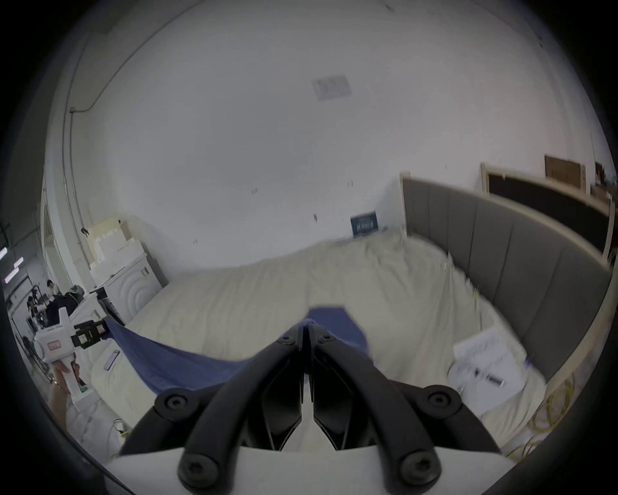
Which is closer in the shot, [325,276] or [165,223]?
[325,276]

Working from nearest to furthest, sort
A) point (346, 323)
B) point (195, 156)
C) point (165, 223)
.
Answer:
1. point (346, 323)
2. point (195, 156)
3. point (165, 223)

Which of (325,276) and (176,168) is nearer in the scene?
(325,276)

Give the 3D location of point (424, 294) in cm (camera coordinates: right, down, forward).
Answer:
(39.3, 15.7, 53.3)

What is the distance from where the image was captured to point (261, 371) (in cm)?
6.0

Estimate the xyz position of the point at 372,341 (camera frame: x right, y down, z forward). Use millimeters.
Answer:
(183, 269, 462)

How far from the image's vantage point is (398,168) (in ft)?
3.391

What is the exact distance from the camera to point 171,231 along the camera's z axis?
1.287 m

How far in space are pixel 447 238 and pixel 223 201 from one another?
1.335 metres

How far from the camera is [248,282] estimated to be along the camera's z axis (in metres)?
1.011

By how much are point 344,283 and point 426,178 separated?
3.146ft

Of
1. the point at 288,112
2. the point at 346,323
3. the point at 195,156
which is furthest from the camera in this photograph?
the point at 195,156

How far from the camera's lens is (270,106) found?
0.915 meters

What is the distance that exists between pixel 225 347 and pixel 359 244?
0.861 metres

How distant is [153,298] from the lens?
111.1cm

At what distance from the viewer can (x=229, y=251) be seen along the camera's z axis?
1.326 m

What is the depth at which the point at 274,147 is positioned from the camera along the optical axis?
3.374ft

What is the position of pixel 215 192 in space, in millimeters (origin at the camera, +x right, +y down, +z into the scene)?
(-669, -397, 1153)

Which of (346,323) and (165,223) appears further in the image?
(165,223)

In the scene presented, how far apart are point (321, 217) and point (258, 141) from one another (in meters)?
0.655

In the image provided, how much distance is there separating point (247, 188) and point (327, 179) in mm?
536

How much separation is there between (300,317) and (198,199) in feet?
3.721

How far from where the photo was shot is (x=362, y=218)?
3.882 ft
